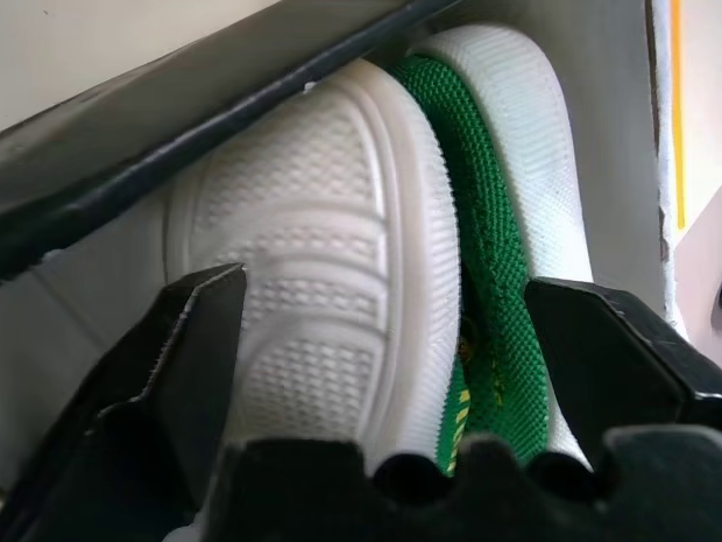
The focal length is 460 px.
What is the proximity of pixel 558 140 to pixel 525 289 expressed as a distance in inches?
1.32

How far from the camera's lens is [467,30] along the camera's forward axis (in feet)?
0.33

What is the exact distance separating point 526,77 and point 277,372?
8.0 centimetres

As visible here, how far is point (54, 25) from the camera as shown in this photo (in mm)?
96

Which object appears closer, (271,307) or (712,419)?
(712,419)

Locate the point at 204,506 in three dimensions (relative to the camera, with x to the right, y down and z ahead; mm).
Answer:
(-25, 37, 71)

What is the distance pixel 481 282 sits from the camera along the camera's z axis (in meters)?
0.11

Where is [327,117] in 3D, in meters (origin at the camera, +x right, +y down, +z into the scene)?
(-0.006, -0.030, 0.088)

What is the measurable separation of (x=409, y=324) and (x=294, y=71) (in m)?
0.04

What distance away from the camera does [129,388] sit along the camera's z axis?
0.06 meters

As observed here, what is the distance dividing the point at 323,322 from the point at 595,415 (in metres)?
0.05

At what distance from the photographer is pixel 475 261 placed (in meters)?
0.11

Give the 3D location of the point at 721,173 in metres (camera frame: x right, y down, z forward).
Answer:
(0.217, -0.059, 0.278)

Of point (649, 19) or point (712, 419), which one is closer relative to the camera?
point (712, 419)

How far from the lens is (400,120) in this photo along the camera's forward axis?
81 mm

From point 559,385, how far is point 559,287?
0.061ft

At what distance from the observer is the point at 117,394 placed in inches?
2.25

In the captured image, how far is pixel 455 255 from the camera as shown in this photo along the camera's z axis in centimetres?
8.6

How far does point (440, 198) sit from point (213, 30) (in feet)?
0.24

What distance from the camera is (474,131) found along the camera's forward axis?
0.10 meters

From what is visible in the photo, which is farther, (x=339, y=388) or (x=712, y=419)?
(x=339, y=388)
